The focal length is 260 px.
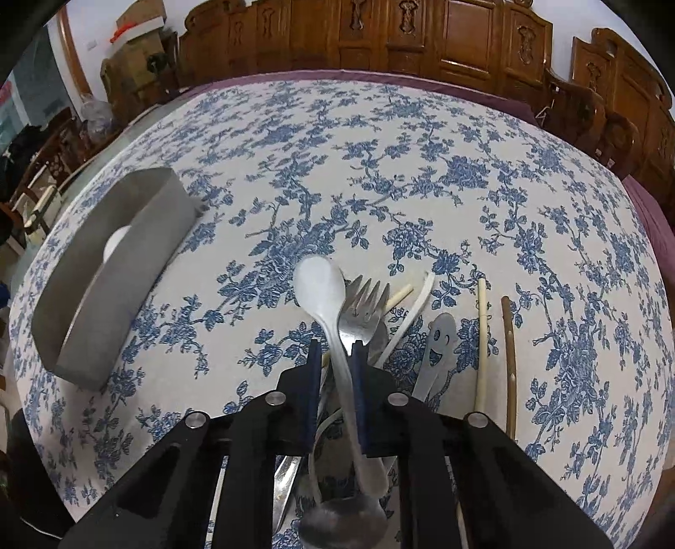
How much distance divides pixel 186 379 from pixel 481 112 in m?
0.529

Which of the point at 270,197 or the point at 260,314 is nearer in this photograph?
the point at 260,314

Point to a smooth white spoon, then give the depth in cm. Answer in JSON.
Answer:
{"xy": [317, 287], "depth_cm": 14.7}

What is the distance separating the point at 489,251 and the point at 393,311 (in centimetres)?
9.4

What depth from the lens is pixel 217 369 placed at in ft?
0.478

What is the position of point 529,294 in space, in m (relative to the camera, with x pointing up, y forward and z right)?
(-0.007, 0.153, 0.142)

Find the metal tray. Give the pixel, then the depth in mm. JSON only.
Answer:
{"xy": [139, 237], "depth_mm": 159}

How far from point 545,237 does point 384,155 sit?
181 millimetres

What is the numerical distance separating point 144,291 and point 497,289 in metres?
0.276

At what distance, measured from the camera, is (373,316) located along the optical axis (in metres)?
0.148

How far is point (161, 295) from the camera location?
179mm

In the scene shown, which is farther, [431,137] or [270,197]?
[431,137]

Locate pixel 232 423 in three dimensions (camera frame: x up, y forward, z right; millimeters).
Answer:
(-44, 70, -33)

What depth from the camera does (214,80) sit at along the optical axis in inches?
42.95

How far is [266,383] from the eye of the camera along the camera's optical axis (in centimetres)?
14.0

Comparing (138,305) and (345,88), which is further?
(345,88)

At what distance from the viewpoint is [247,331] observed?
0.158 metres

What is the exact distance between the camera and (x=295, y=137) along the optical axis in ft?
0.926

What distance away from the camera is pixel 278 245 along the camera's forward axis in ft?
0.630
